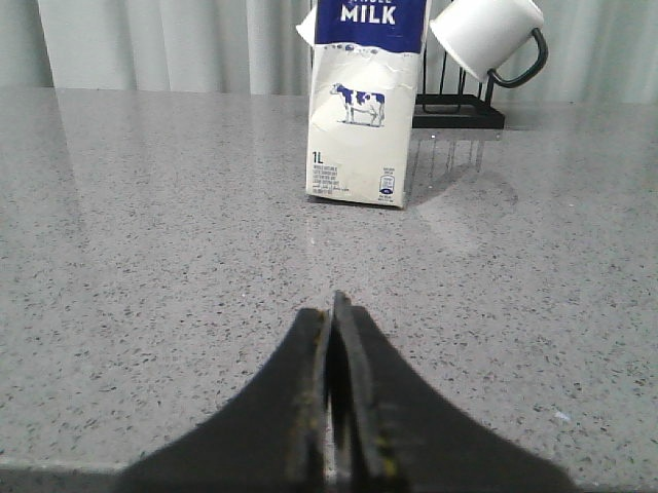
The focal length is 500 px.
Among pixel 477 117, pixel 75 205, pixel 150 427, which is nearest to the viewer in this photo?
pixel 150 427

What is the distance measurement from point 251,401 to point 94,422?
0.482ft

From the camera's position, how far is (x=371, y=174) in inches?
14.24

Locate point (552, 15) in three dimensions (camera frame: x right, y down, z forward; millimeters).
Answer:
(315, -295, 720)

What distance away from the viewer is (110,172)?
43.9 cm

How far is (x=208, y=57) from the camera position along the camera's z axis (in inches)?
28.68

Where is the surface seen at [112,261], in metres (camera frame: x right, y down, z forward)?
(-0.128, 0.022, 0.299)

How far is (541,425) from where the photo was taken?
0.192m

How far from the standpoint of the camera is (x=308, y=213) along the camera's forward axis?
0.367 meters

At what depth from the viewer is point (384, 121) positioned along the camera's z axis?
1.127 feet

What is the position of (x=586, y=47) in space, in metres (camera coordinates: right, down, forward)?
(0.366, -0.251, 0.725)

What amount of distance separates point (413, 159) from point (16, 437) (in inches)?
15.03

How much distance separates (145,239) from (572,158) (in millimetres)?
396

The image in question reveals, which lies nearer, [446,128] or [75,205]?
[75,205]

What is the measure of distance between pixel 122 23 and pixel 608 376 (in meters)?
0.739

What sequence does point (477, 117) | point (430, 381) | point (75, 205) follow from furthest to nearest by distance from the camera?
point (477, 117) > point (75, 205) > point (430, 381)

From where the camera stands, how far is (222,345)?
0.758 feet

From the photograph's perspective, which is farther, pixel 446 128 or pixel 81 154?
pixel 446 128

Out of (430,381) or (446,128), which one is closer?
(430,381)

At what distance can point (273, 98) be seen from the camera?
2.376 ft

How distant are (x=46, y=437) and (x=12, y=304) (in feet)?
0.332

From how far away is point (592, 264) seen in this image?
30.4 centimetres

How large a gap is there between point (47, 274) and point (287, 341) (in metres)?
0.238
